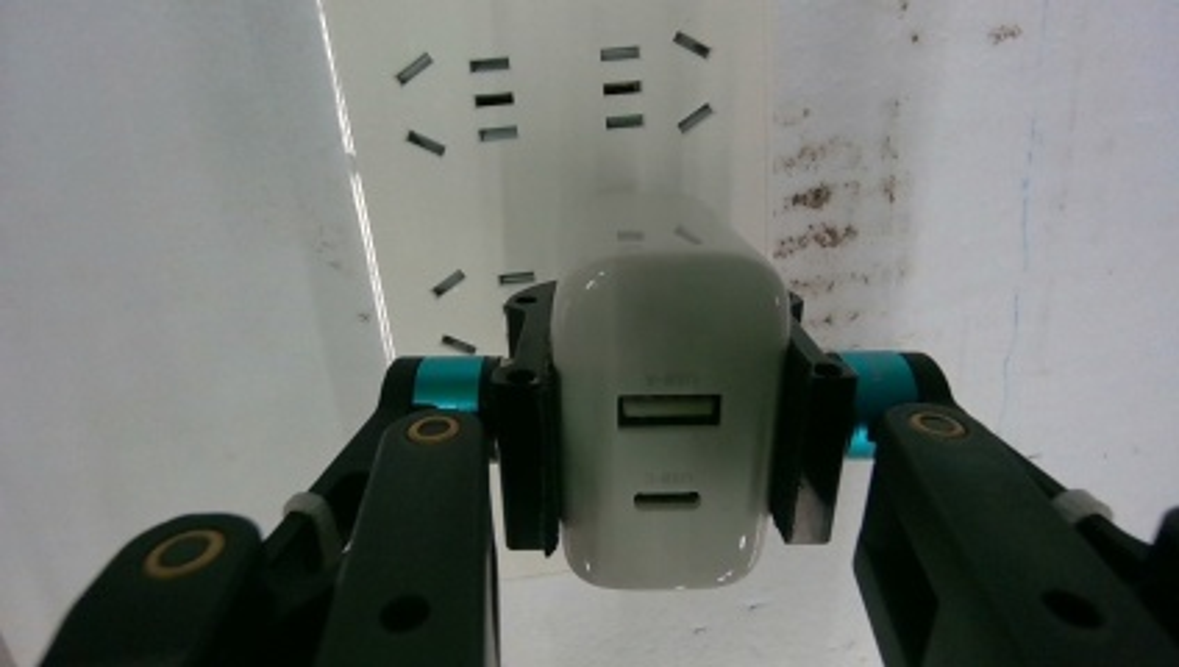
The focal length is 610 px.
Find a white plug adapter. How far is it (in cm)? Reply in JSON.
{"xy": [674, 301], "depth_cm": 8.0}
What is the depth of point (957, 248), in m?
0.165
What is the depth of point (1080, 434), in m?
0.186
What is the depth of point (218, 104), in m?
0.139
